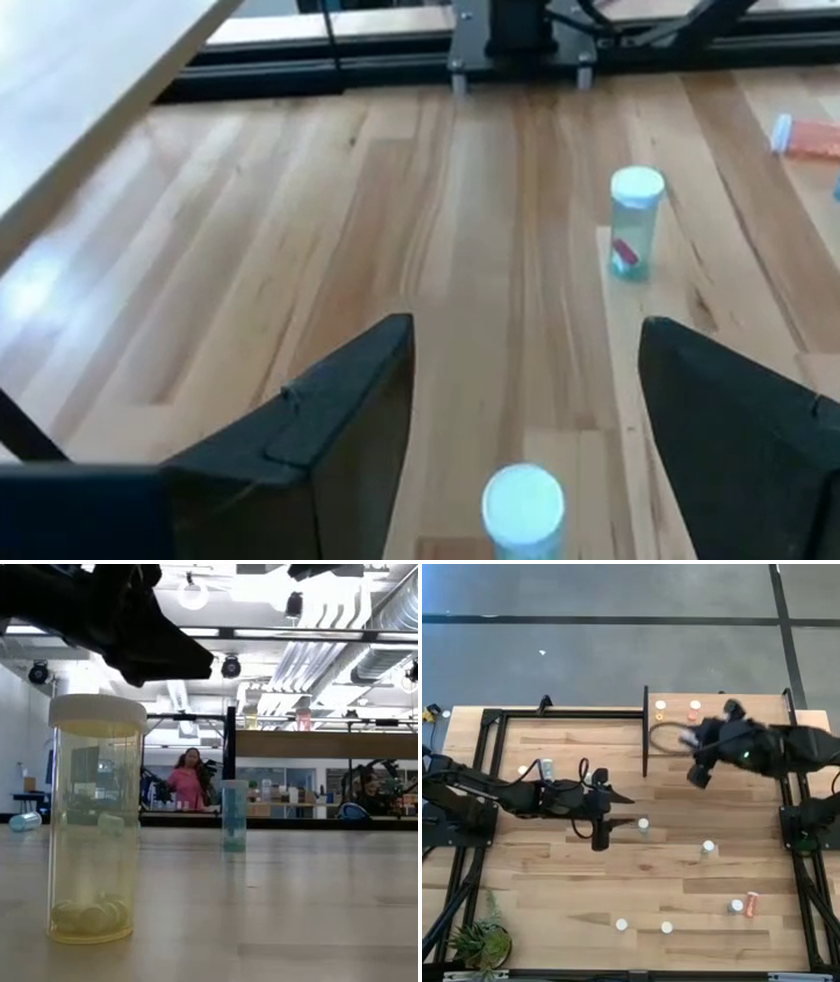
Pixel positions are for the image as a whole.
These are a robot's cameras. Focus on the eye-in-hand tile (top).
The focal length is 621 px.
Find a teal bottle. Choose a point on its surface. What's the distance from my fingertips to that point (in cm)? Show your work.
Where the fingertips would meet: pixel (540, 346), depth ≈ 11.0 cm
Teal bottle: pixel (524, 512), depth ≈ 19.4 cm
Forward = object depth − fingertip depth = 19.4 − 11.0 = 8.4 cm
Right of the fingertips ≈ 0.3 cm
Down from the fingertips ≈ 6.7 cm
Distance = √(forward² + right² + down²) = √(8.4² + 0.3² + 6.7²) = 10.7 cm
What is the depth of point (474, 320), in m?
0.338
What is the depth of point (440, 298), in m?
0.351
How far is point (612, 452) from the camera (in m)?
0.273
